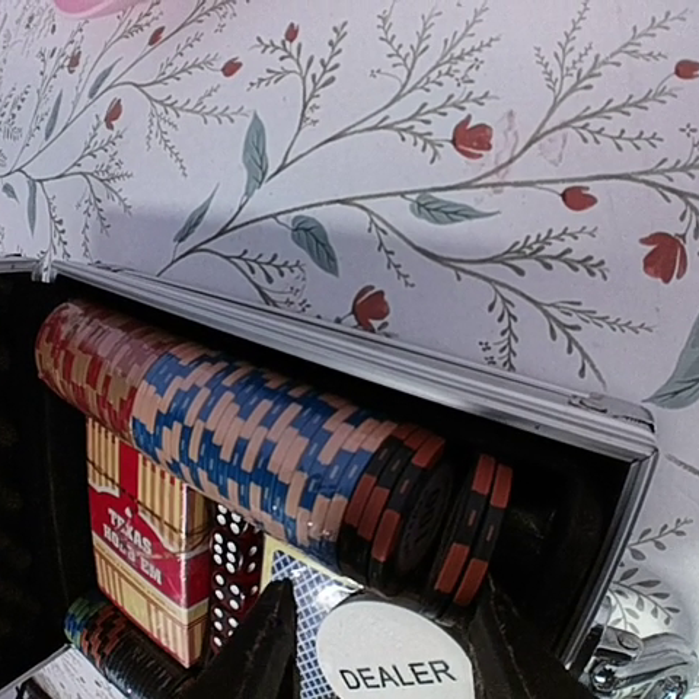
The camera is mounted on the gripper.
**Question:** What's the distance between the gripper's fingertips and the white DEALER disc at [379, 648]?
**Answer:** 1.1 in

